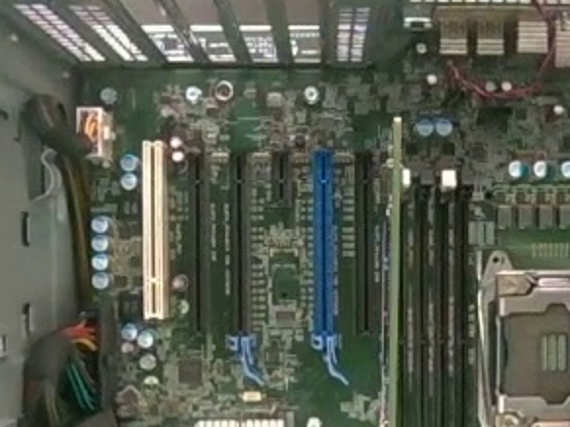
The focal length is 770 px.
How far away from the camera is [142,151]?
1.288 feet

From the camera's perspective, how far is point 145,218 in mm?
378

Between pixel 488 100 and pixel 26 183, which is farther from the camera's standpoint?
pixel 488 100

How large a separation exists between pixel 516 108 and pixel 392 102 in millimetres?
62

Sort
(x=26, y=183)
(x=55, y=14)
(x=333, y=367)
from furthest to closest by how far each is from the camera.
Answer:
(x=333, y=367) → (x=26, y=183) → (x=55, y=14)

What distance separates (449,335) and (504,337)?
2.7 cm

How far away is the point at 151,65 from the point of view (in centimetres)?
39.3

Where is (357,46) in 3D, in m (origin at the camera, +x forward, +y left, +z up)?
(0.353, -0.033, 0.075)

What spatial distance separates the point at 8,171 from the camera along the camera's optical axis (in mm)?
320

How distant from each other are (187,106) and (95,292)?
103 millimetres

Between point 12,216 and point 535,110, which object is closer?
point 12,216

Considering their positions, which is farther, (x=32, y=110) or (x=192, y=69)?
(x=192, y=69)

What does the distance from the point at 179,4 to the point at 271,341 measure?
0.548 feet

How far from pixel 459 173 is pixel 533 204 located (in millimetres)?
44

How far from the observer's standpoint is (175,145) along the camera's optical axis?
1.253 feet

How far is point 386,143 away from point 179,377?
156mm

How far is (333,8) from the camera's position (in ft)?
0.986

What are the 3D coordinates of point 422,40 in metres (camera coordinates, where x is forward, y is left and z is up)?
(0.386, -0.068, 0.085)

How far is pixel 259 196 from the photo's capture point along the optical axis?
389mm

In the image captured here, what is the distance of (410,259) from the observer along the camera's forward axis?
0.381 metres

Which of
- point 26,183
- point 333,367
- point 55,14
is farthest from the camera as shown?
point 333,367

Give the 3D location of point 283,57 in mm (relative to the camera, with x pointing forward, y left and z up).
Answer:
(376, 0, 73)

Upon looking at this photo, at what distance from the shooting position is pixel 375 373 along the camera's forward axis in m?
0.380
